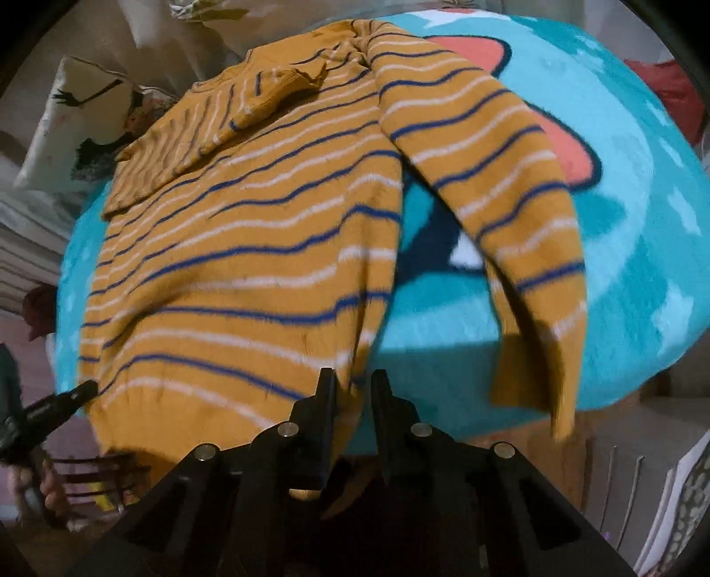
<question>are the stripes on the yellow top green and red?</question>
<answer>no, the stripes are blue and white.</answer>
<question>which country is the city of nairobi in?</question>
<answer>nairobi is in kenya.</answer>
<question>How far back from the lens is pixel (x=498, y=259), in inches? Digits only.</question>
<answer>4.6</answer>
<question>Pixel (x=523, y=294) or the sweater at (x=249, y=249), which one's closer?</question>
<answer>pixel (x=523, y=294)</answer>
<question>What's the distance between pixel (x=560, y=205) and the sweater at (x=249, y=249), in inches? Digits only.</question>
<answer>7.3</answer>
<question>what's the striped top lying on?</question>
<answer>a turquoise patterned cover</answer>
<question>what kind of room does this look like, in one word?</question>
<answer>bedroom</answer>
